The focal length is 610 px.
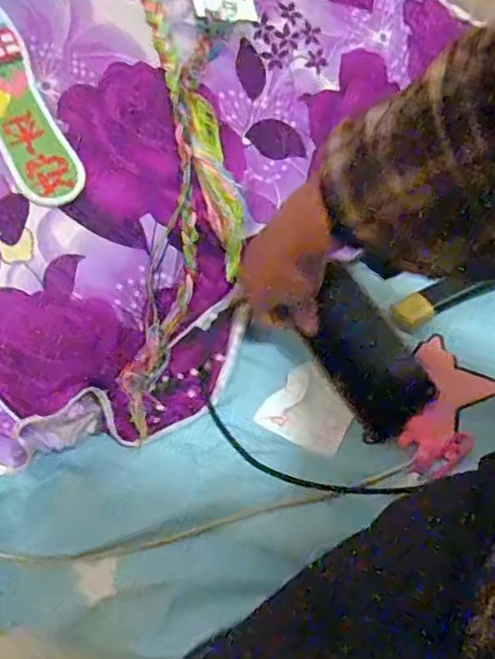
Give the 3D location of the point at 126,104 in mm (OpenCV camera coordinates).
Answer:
(-108, -201, 546)

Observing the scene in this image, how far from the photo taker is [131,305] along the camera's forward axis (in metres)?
0.515

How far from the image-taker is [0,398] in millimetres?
496

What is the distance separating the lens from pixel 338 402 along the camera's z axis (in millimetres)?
549

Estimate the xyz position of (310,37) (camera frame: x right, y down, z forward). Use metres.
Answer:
(0.064, -0.297, 0.626)

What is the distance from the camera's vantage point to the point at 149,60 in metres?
0.566

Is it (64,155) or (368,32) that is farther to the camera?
(368,32)

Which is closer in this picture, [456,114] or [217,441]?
[456,114]

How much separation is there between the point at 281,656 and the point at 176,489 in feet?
0.483

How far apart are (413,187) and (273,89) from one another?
0.321 m

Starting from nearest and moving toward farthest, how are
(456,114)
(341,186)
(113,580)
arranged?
1. (456,114)
2. (341,186)
3. (113,580)

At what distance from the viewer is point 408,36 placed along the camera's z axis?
0.678m

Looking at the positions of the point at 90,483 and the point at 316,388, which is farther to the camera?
the point at 316,388

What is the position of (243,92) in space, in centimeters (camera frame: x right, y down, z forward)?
(-0.4, -22.6, 58.4)

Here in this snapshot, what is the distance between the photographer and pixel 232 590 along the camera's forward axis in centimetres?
45.5

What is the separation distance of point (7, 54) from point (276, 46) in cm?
25.4

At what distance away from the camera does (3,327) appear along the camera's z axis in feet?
1.580

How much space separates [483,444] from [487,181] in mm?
311

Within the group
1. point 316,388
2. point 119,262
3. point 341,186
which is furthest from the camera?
point 316,388

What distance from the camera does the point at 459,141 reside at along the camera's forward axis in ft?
0.966

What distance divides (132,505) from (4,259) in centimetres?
22.1

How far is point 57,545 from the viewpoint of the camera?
18.70 inches

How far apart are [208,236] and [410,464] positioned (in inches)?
10.72
